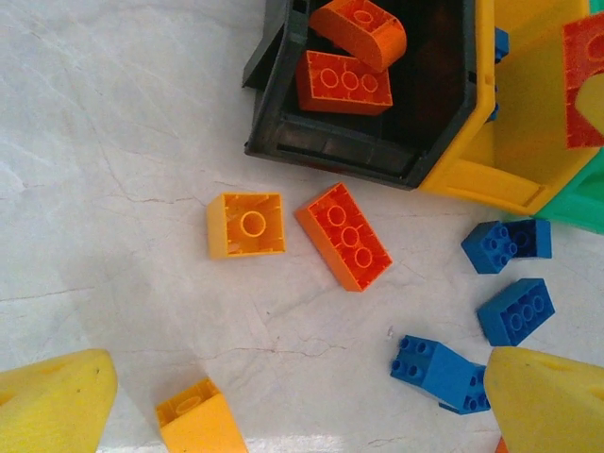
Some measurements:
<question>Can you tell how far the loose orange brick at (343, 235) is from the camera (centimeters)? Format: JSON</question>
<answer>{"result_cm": 24.1}</answer>
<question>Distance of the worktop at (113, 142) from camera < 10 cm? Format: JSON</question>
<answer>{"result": false}</answer>
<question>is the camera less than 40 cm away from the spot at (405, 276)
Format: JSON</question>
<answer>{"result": true}</answer>
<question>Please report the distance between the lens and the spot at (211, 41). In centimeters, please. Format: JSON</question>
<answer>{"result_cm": 23.2}</answer>
